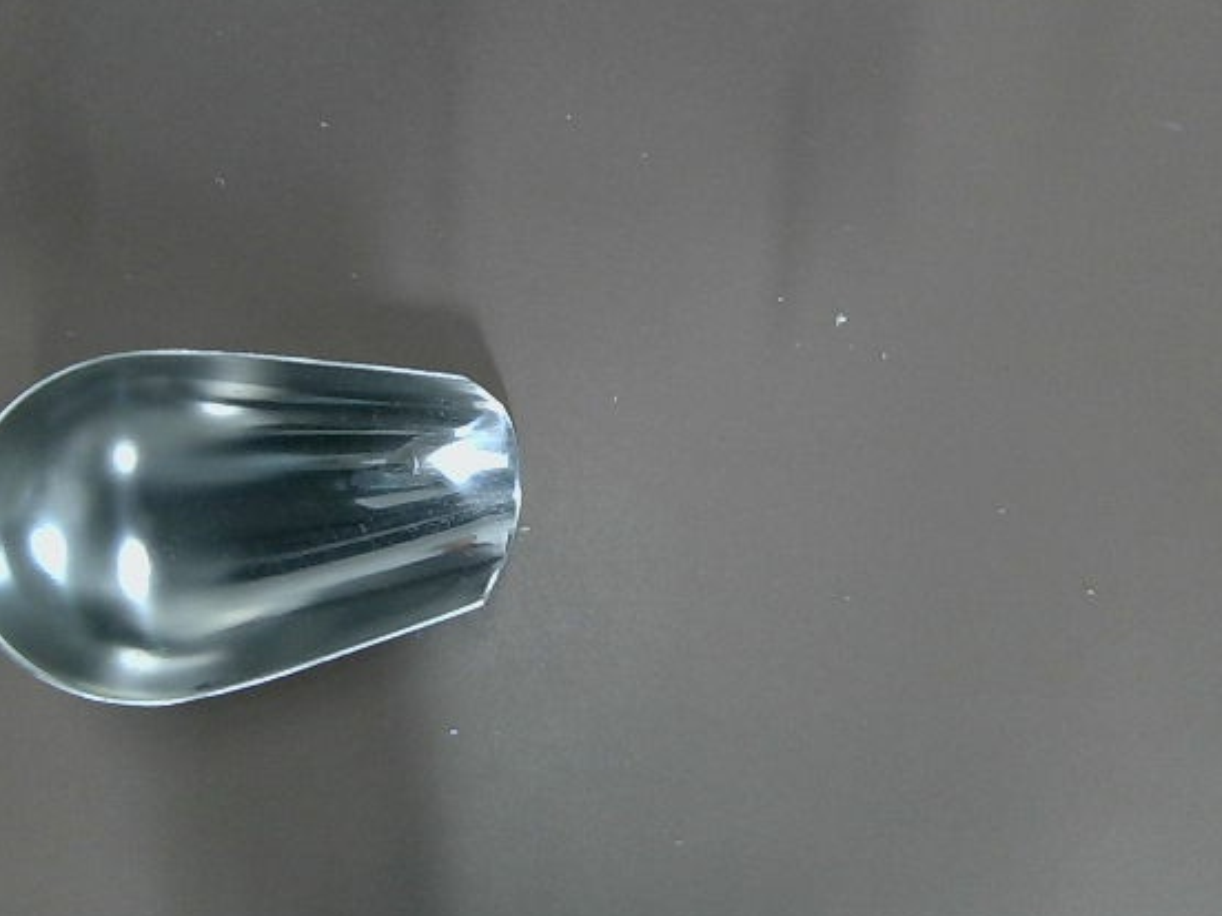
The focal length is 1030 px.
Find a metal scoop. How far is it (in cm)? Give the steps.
Pixel: (233, 528)
Opposite edges: (188, 351), (188, 701)
Size in pixels = 701 - 351 = 350 px
True size: about 9.8 cm
Depth = focal length * true size / size in pixels = 1030 * 9.8 / 350 = 28.8 cm
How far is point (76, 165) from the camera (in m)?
0.293
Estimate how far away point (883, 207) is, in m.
0.300
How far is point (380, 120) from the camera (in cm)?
29.2
